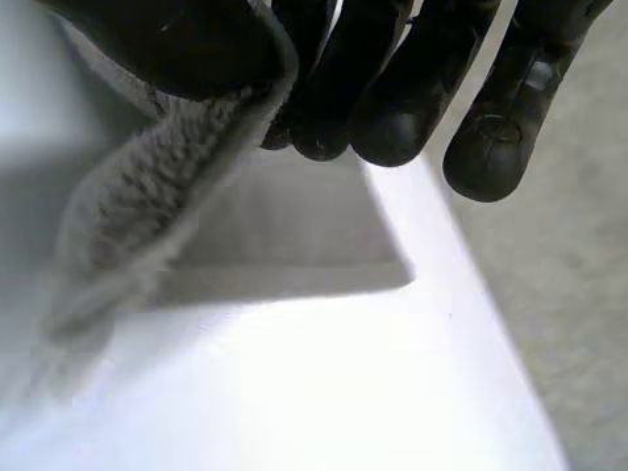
[request] From the camera, how far is the spot at (x=353, y=237)? I need it in mm.
[reply] roughly 413 millimetres
[request] Camera distance of the spot at (x=615, y=230)? I need it in mm.
[reply] roughly 554 millimetres
[request] distance from camera to the spot at (x=398, y=437)? I need it in mm.
[reply] roughly 355 millimetres
[request] What is the distance between the camera and the spot at (x=454, y=329)? I need it in mm.
[reply] roughly 509 millimetres
[request] What's nearer the camera in this picture, the spot at (x=620, y=438) or the spot at (x=458, y=388)?
[reply] the spot at (x=458, y=388)
[request] Tell me the distance from the viewpoint to the spot at (x=449, y=213). I need it in mm.
[reply] roughly 626 millimetres
